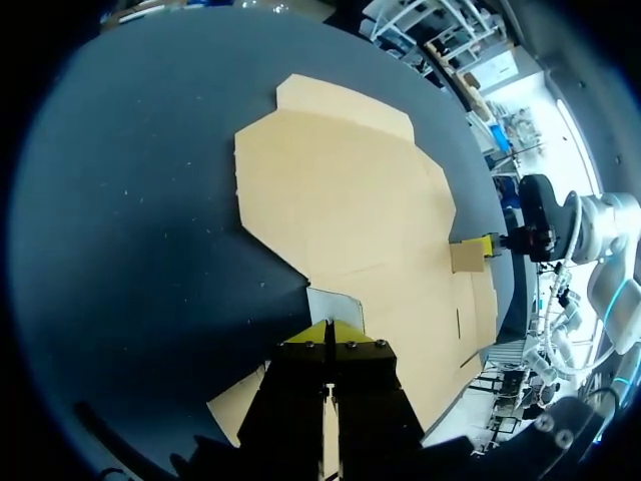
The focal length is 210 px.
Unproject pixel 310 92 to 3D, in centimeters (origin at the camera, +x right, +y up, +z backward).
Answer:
(-1.8, 15.0, -16.4)

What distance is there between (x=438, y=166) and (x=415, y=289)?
192 millimetres

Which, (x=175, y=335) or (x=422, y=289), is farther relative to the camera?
(x=422, y=289)

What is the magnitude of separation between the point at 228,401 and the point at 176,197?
12.4 centimetres

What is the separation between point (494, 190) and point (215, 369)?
0.74m

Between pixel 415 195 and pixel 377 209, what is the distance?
0.226ft

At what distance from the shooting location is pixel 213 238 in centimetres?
10.7

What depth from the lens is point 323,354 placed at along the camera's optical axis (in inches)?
2.91

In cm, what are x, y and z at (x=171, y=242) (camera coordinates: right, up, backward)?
(-8.7, 0.3, -9.3)

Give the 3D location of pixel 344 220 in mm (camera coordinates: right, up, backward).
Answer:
(11, 20, -156)

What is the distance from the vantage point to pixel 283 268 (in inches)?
4.98

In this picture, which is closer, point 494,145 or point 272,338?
point 272,338

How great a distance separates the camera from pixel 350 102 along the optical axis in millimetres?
190

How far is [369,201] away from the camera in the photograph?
6.83 inches

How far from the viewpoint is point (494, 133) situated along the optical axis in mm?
1178

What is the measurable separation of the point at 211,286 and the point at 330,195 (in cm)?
10.2

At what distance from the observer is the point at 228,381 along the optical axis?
94mm

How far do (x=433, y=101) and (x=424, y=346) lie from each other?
0.50m

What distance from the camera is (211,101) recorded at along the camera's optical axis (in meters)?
0.11

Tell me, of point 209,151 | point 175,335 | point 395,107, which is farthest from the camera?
point 395,107

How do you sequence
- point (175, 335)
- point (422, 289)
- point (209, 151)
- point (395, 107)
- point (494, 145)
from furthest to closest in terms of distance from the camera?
point (494, 145)
point (395, 107)
point (422, 289)
point (209, 151)
point (175, 335)

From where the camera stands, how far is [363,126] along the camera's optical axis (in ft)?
0.63
